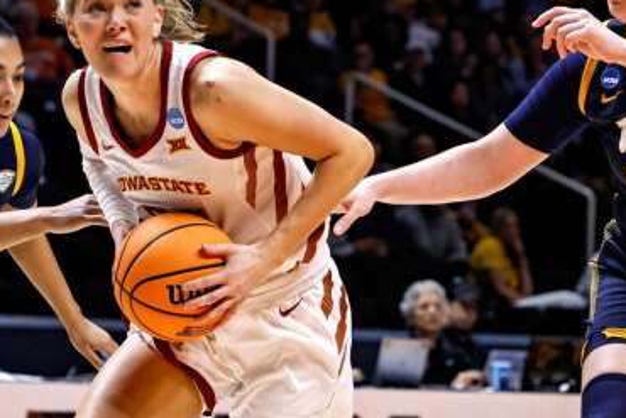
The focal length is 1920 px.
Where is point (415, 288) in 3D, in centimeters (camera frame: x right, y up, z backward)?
(60, -46, -1114)

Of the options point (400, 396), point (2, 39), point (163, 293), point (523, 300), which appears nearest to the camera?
point (163, 293)

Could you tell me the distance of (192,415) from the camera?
4.50m

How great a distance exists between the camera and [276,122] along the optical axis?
4.23 meters

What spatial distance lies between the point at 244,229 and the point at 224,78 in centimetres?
39

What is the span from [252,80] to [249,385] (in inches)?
28.5

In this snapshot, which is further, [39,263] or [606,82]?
[39,263]

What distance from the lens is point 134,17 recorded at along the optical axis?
431cm

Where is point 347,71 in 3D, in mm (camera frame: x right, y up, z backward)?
(271, 1068, -15025)

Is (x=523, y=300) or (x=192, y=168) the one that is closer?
(x=192, y=168)

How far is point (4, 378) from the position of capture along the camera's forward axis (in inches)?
370

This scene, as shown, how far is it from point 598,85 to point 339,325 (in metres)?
0.86

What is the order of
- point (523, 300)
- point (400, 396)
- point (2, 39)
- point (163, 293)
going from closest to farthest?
point (163, 293), point (2, 39), point (400, 396), point (523, 300)

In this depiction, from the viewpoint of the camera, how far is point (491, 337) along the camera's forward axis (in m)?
12.1

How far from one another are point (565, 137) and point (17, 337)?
652cm

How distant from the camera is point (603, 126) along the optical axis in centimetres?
442

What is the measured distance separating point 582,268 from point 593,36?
11.5 meters

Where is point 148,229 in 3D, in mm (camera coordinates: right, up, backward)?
(-360, -44, -4189)

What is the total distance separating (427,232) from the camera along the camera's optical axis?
14022 mm

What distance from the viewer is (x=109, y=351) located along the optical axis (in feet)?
17.2

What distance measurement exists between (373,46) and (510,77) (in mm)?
1220

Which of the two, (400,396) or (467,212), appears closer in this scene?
(400,396)

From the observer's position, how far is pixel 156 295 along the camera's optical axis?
413 cm
